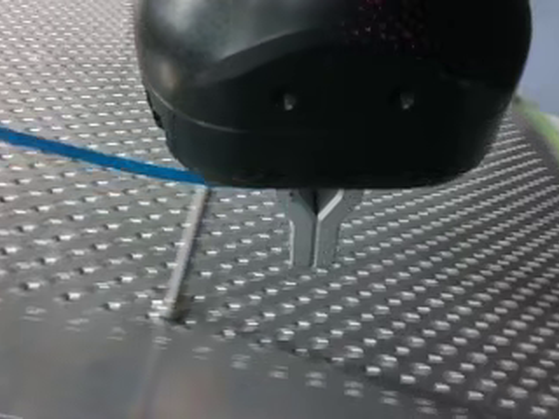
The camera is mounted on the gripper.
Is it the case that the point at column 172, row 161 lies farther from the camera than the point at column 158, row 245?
yes
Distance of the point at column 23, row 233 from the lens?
0.287 m
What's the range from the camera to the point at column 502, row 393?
0.298 m
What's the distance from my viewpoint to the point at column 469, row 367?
0.307 m
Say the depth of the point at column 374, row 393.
0.270 m
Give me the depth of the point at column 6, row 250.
0.274 m
